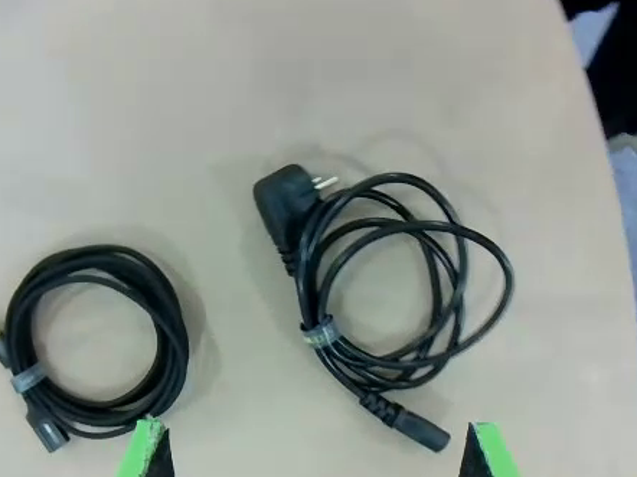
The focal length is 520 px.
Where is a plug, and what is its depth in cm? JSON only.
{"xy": [287, 195], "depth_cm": 28.6}
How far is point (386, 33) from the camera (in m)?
0.308
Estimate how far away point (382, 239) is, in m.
0.324
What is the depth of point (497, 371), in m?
0.342
